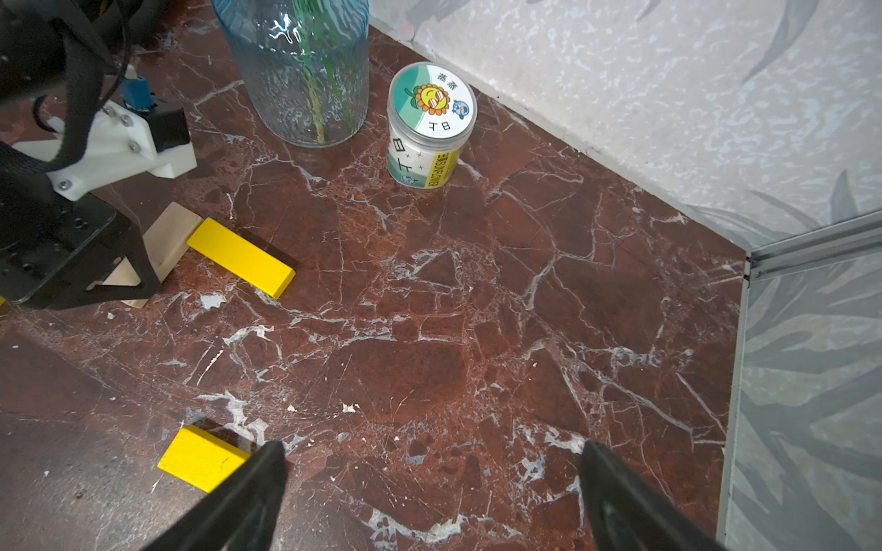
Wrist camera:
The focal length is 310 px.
[request] What's the range from the camera to the yellow block located at (216,242) (centimetres)? Digits only.
[reply] 28.6
[request] The yellow block located at (216,242), length end to end (centimetres)? Digits only.
[reply] 9.5
